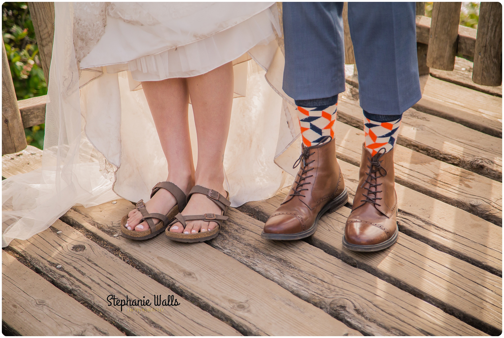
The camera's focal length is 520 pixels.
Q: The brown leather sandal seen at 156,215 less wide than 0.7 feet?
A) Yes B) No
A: A
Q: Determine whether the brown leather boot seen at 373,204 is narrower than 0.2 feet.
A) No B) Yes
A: A
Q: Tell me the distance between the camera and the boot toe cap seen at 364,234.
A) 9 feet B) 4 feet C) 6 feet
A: B
